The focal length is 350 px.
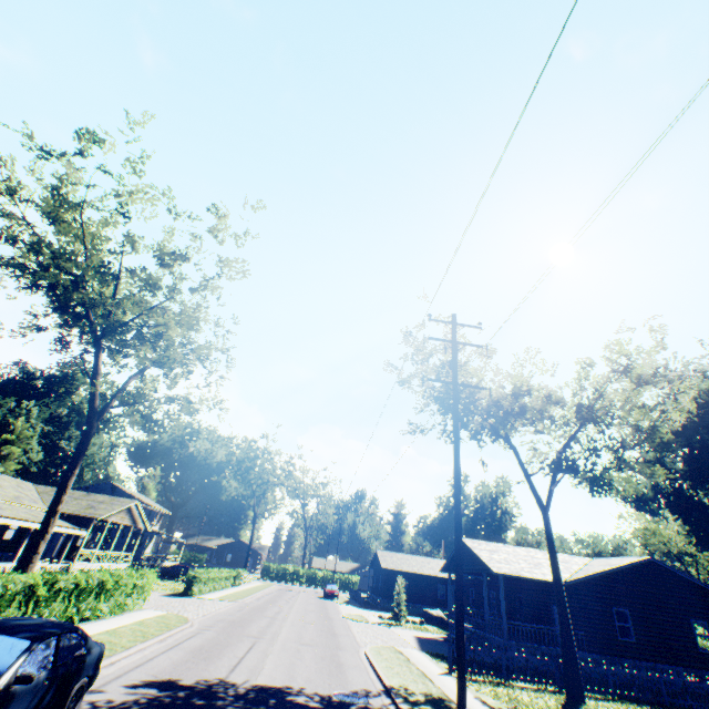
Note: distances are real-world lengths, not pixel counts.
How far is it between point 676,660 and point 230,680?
26.4 m

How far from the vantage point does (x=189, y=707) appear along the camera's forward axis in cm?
857

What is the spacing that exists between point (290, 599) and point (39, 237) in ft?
129

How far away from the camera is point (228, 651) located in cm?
1398

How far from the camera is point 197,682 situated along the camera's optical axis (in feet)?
33.5

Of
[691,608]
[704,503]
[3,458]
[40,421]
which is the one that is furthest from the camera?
[40,421]

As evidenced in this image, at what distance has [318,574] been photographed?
241 ft

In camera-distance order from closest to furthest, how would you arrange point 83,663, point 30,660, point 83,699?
point 30,660, point 83,663, point 83,699

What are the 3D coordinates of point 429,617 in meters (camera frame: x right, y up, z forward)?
(7.44, -26.16, 35.25)

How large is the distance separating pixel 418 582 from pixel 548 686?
33.8m

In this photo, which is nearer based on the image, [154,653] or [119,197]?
[154,653]

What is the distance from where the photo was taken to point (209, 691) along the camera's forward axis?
9711mm

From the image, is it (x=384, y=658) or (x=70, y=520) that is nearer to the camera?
(x=384, y=658)

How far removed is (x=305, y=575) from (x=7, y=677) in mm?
78718

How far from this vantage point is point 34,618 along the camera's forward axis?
282 inches

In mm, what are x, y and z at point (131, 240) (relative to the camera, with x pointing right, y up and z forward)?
(-12377, 6296, 19656)

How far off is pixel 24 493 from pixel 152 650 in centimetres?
2752

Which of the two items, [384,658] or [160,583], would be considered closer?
[384,658]

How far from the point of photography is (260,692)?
401 inches

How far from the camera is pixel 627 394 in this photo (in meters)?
19.4

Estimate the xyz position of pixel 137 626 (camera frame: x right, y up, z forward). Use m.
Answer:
(-9.41, -11.81, 15.40)

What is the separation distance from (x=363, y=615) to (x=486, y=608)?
14.4 meters

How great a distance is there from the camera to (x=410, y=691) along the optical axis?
12055 mm
